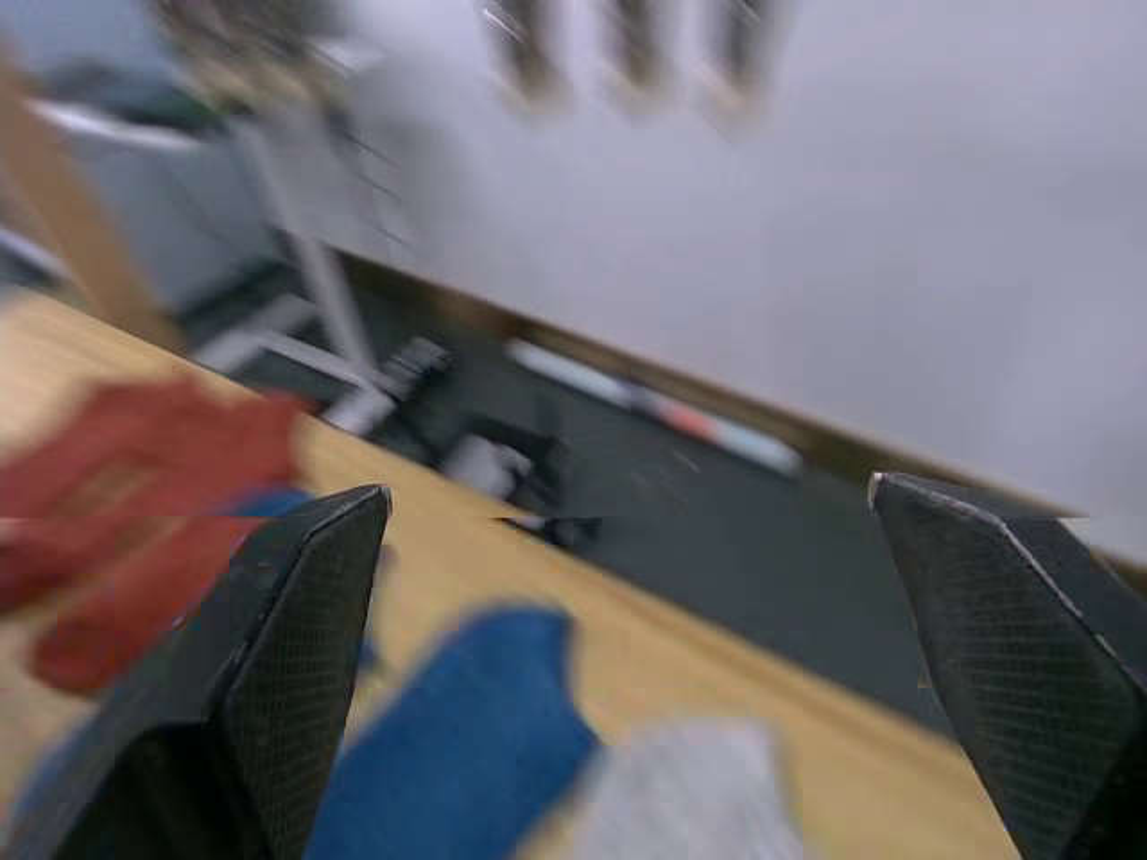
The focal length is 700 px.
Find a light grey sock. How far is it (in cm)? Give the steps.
Position in the image: (690, 789)
Edge pixels: (585, 789), (782, 789)
Span in the image = 782 - 585 = 197 px
Physical span ≈ 6.8 cm
Distance from the camera = focal length * physical span / span in the image = 700 * 6.8 / 197 = 24.2 cm
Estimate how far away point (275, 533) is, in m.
0.08
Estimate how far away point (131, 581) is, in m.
0.34
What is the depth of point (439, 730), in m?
0.27
